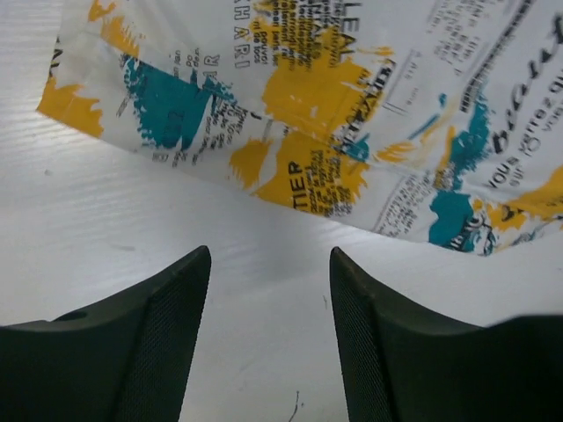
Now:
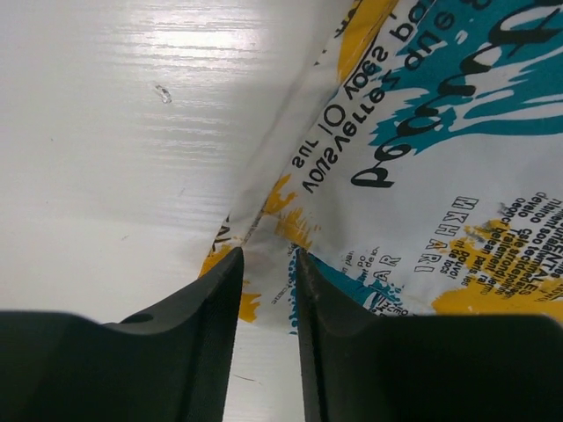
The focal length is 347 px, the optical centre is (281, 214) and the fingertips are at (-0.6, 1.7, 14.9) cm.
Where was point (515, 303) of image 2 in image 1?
[319, 75]
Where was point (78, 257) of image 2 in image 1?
out of view
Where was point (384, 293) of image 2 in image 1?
[219, 92]
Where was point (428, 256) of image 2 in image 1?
[240, 48]
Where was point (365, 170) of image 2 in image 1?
out of view
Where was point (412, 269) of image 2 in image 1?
[233, 66]
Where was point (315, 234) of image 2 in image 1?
[140, 39]
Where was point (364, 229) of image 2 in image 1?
[181, 29]
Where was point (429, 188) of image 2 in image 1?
out of view
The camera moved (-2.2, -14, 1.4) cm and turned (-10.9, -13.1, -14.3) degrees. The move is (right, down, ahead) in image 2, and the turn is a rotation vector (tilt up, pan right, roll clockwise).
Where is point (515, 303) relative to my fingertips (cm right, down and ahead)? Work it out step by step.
Same point in image 1: (319, 75)
Lens distortion: small
With the camera's turn undone = (319, 75) rotated by (10.9, 13.1, 14.3) degrees = (460, 6)
Parallax in y = 6 − 303 = -297 px
Pixels from centre = 6 − 214 = -208 px
Depth = (focal length × move down − pixels from centre × move ahead) / parallax = (347 × (-14) − (-208) × 1.4) / (-297) = (-4858 − (-291.2)) / (-297) = -4566.8 / (-297) = 15.4 cm
Right of the camera = (x − centre x) × depth / focal length = (515 − 281) × 15.4 / 347 = 10.4 cm
Down from the camera = (y − centre y) × depth / focal length = (303 − 214) × 15.4 / 347 = 3.9 cm
Offset = (right, down, depth) − fingertips = (10.4, 3.9, 15.4) − (-0.6, 1.7, 14.9) = (11.0, 2.2, 0.5) cm
If I closed now, would that point be between the fingertips? no
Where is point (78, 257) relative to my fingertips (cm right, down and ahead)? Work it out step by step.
Same point in image 1: out of view, so can't triangulate
Depth by eye ≈ 16.7 cm
Right of the camera = (x − centre x) × depth / focal length = (78 − 281) × 16.7 / 347 = -9.8 cm
Down from the camera = (y − centre y) × depth / focal length = (257 − 214) × 16.7 / 347 = 2.1 cm
Offset = (right, down, depth) − fingertips = (-9.8, 2.1, 16.7) − (-0.6, 1.7, 14.9) = (-9.2, 0.4, 1.8) cm
If I closed now, would that point be between the fingertips? no
